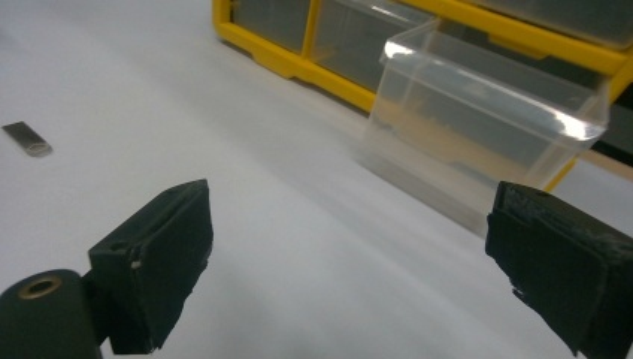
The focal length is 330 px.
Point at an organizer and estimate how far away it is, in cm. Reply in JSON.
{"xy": [482, 121], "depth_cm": 18.5}
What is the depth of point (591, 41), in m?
0.208
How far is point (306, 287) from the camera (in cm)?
17.4
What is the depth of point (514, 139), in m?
0.179
